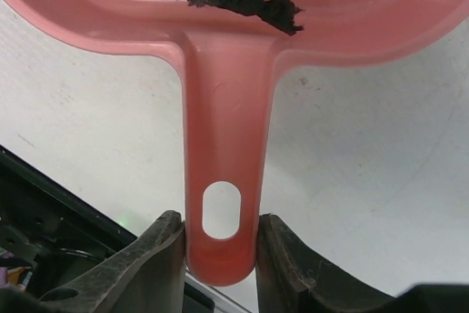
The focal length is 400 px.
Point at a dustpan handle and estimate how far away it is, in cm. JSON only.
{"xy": [229, 62], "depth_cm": 11.2}
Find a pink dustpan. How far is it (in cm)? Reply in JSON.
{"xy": [382, 2], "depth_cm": 12.6}
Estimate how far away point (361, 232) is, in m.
0.23
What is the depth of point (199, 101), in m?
0.12
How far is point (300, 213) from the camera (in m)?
0.22
